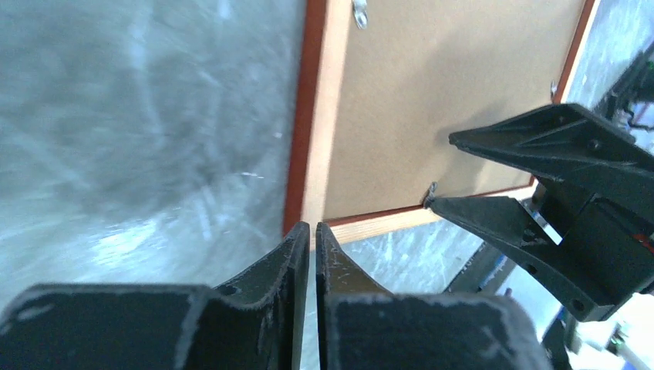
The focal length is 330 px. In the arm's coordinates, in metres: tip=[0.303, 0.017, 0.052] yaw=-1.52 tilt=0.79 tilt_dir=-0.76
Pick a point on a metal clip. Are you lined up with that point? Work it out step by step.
Metal clip: at (362, 15)
Where the gripper would land if lowered straight down: (264, 192)
Error right in the image ≈ 0.059 m
Error up in the image ≈ 0.091 m
Image right, in the arm's axes = (cos(yaw), sin(yaw)) = (cos(-1.52), sin(-1.52)) = (0.051, -0.999)
Image up, in the arm's axes = (-sin(yaw), cos(yaw)) = (0.999, 0.051)
Move = error right · image right + error up · image up = 0.059 · (0.051, -0.999) + 0.091 · (0.999, 0.051) = (0.094, -0.054) m
Goal = tip + move = (0.303, 0.017) + (0.094, -0.054) = (0.397, -0.037) m
Distance to move = √(0.094² + (-0.054)²) = 0.108 m
Lined up (within 0.02 m)? 0.108 ≥ 0.02, so no
